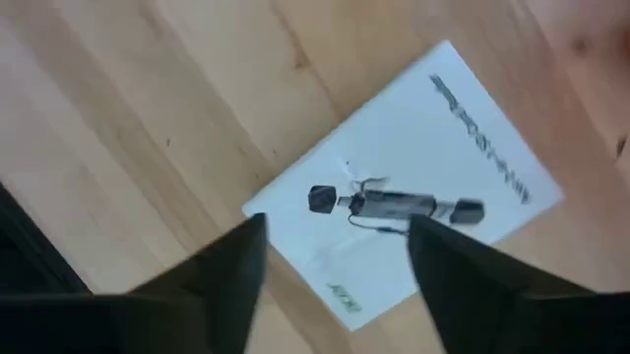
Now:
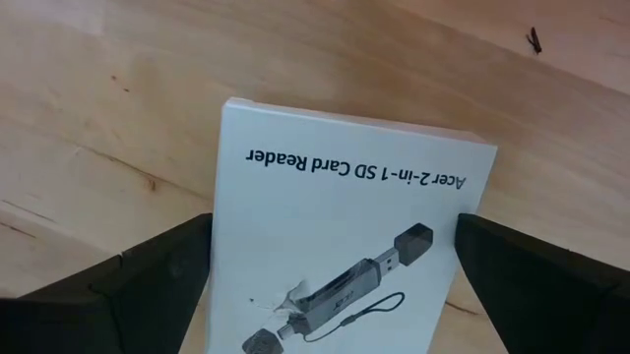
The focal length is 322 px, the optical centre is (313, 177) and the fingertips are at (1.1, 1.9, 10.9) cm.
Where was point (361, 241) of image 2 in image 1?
[442, 184]
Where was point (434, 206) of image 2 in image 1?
[500, 202]
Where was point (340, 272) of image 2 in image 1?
[411, 192]
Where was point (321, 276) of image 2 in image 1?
[400, 184]
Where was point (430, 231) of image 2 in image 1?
[481, 216]
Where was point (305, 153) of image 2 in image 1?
[460, 101]
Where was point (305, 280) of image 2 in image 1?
[388, 179]
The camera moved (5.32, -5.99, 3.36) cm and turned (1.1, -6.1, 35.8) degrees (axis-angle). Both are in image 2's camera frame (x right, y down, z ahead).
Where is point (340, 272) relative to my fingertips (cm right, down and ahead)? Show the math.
Same point in image 1: (411, 192)
Lens distortion: small
With the camera's turn undone = (411, 192) rotated by (-1.1, 6.1, -35.8) degrees = (439, 125)
Parallax in y = 125 - 272 = -147 px
Pixels from centre = 125 - 177 = -52 px
Depth = (focal length · move down - pixels from centre · move ahead) / parallax = (322 · (-5.99) - (-52) · 3.36) / (-147) = (-1928.78 - (-174.72)) / (-147) = -1754.06 / (-147) = 11.9 cm
Right of the camera = (x - centre x) · depth / focal length = (340 - 313) · 11.9 / 322 = 1.0 cm
Down from the camera = (y - centre y) · depth / focal length = (272 - 177) · 11.9 / 322 = 3.5 cm
From the fingertips = (right, down, depth) - fingertips = (1.0, 3.5, 11.9) - (1.1, 1.9, 10.9) = (-0.1, 1.6, 1.0) cm
If I closed now, would that point be between the fingertips? no
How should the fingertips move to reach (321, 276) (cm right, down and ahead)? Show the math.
Same point in image 1: (400, 184)
Lens distortion: small
With the camera's turn undone = (400, 184) rotated by (-1.1, 6.1, -35.8) degrees = (425, 126)
Parallax in y = 126 - 276 = -150 px
Pixels from centre = 126 - 177 = -51 px
Depth = (focal length · move down - pixels from centre · move ahead) / parallax = (322 · (-5.99) - (-51) · 3.36) / (-150) = (-1928.78 - (-171.36)) / (-150) = -1757.42 / (-150) = 11.7 cm
Right of the camera = (x - centre x) · depth / focal length = (321 - 313) · 11.7 / 322 = 0.3 cm
Down from the camera = (y - centre y) · depth / focal length = (276 - 177) · 11.7 / 322 = 3.6 cm
From the fingertips = (right, down, depth) - fingertips = (0.3, 3.6, 11.7) - (1.1, 1.9, 10.9) = (-0.8, 1.7, 0.8) cm
If I closed now, would that point be between the fingertips? no
